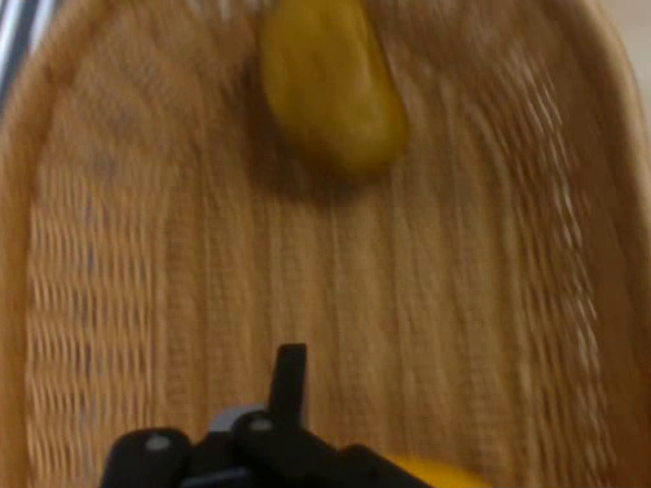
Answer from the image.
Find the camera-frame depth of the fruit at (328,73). Roughly 31.6 cm from the viewpoint.
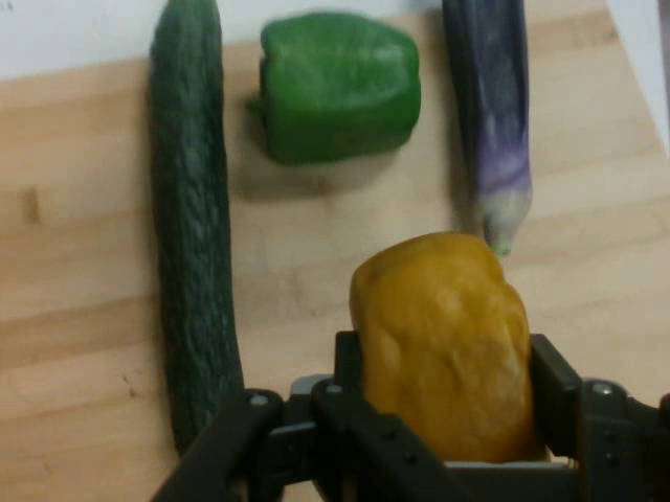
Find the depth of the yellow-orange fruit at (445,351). Roughly 15.4 cm from the viewpoint.
